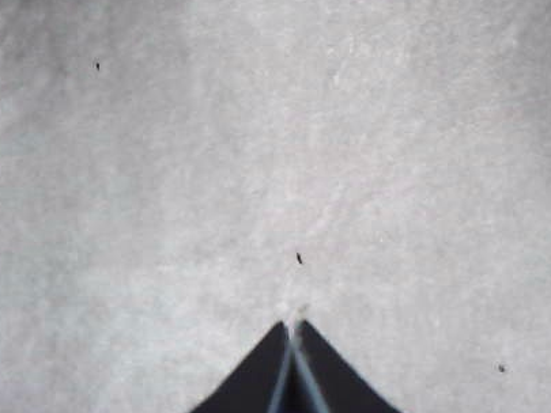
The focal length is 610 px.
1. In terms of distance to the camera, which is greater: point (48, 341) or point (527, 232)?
Point (48, 341)
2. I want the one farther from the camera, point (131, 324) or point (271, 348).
Point (131, 324)
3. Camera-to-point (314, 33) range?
Roughly 30.1 cm
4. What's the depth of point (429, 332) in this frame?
Roughly 26.9 cm
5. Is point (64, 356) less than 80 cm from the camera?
Yep
